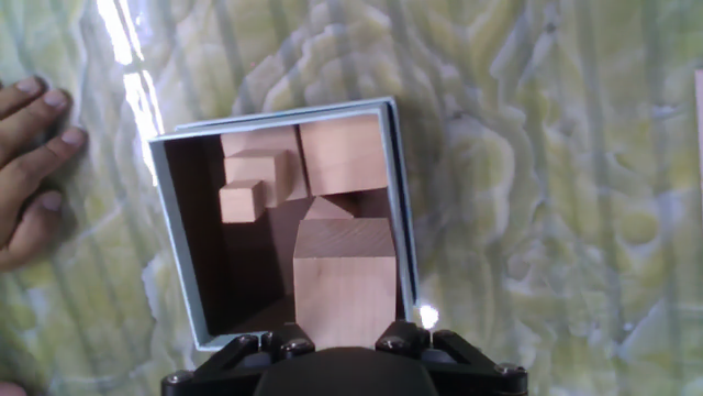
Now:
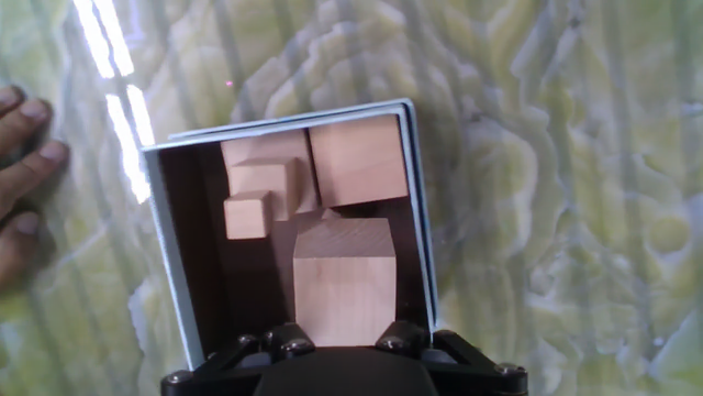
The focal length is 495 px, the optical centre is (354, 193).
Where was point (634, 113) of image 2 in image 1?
[608, 113]
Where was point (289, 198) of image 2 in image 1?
[278, 187]
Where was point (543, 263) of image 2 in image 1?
[519, 251]
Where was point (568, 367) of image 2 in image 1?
[542, 347]
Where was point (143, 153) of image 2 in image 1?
[149, 143]
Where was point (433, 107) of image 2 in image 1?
[418, 104]
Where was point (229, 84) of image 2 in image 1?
[230, 79]
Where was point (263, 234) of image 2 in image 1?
[253, 219]
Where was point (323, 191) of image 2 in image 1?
[312, 181]
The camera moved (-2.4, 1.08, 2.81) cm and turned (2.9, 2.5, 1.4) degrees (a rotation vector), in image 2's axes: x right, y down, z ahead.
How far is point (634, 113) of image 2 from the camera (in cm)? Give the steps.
Same point in image 1: (608, 113)
Lens distortion: small
Corrected for the turn = (608, 113) rotated by (-2.9, -2.5, -1.4) degrees = (578, 134)
Shift in x = 578 - 634 = -56 px
Pixels from centre = 578 - 354 = 224 px
Depth = (focal length · move right - pixels from centre · move ahead) / shift = (495 · (-2.4) - 224 · 2.81) / (-56) = (-1188 - 629.44) / (-56) = -1817.44 / (-56) = 32.5 cm
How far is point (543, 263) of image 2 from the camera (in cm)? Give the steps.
Same point in image 1: (519, 251)
Lens distortion: small
Corrected for the turn = (519, 251) rotated by (-2.9, -2.5, -1.4) degrees = (498, 272)
Shift in x = 498 - 543 = -45 px
Pixels from centre = 498 - 354 = 144 px
Depth = (focal length · move right - pixels from centre · move ahead) / shift = (495 · (-2.4) - 144 · 2.81) / (-45) = (-1188 - 404.64) / (-45) = -1592.64 / (-45) = 35.4 cm
